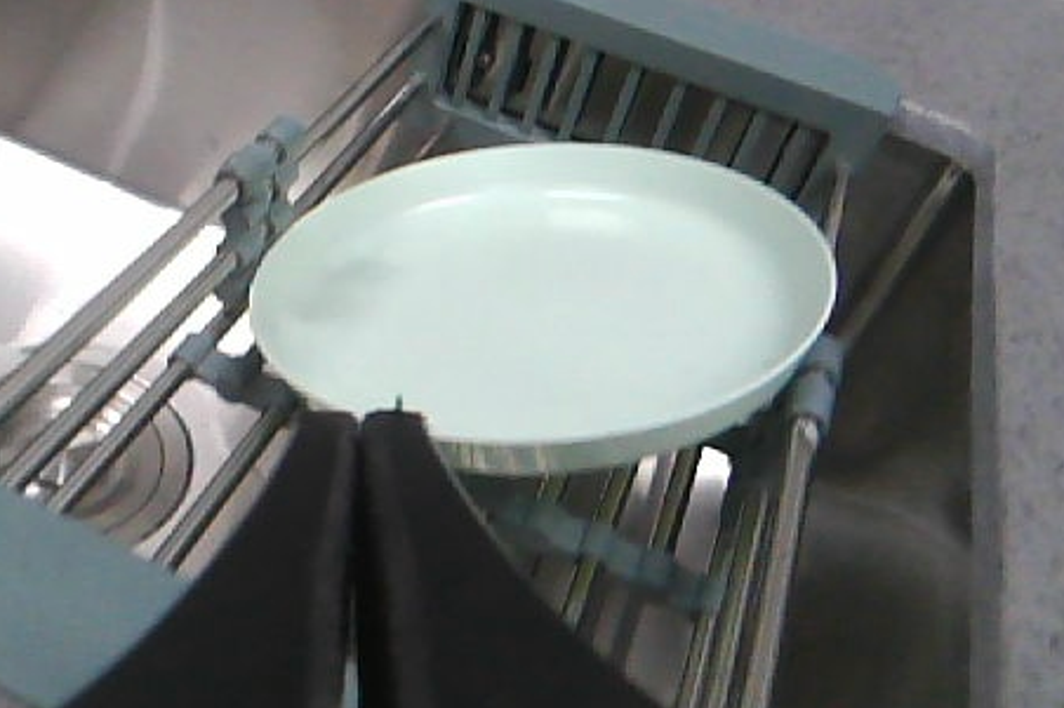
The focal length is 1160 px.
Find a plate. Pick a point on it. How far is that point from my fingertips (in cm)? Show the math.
Where the fingertips would meet: pixel (365, 498), depth ≈ 12.0 cm
Plate: pixel (582, 306), depth ≈ 38.9 cm
Forward = object depth − fingertip depth = 38.9 − 12.0 = 26.9 cm
Right of the fingertips ≈ 7.2 cm
Down from the fingertips ≈ 0.3 cm
Distance = √(forward² + right² + down²) = √(26.9² + 7.2² + 0.3²) = 27.8 cm
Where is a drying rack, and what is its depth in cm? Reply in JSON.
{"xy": [535, 48], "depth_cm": 49.8}
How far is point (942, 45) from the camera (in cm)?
50.0
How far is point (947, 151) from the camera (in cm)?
44.5
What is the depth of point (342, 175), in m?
0.451
